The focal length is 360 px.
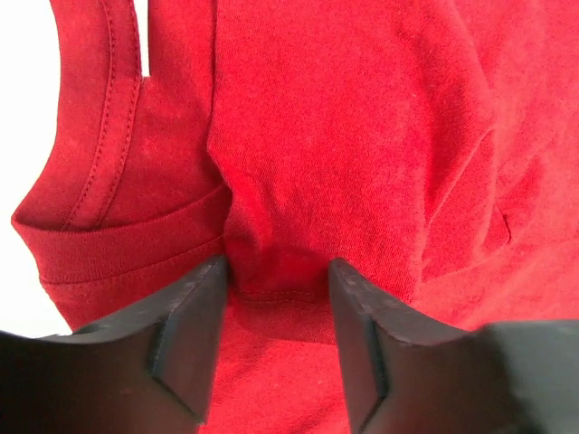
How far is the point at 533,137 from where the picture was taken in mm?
187

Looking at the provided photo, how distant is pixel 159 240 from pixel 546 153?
20.6 cm

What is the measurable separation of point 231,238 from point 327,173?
0.05 metres

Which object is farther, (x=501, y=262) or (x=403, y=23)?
(x=501, y=262)

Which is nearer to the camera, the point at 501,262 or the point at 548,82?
the point at 548,82

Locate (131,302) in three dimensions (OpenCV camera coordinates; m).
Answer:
(-0.065, 0.033, 0.144)

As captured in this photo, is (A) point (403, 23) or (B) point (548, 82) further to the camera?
(B) point (548, 82)

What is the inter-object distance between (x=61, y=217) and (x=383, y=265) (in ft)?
0.41

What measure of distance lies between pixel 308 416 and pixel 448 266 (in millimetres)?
115

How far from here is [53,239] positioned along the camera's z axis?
0.13 meters

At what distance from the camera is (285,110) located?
13.6 cm

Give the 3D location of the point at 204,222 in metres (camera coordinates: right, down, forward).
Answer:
(-0.036, 0.000, 0.146)

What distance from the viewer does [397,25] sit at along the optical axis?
13.9cm

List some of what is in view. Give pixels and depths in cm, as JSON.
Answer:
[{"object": "red cloth", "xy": [362, 117], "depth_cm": 14.0}]

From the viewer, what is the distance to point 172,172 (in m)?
0.14

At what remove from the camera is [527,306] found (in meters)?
0.23

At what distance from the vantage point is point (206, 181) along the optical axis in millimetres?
142

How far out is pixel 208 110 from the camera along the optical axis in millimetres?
132
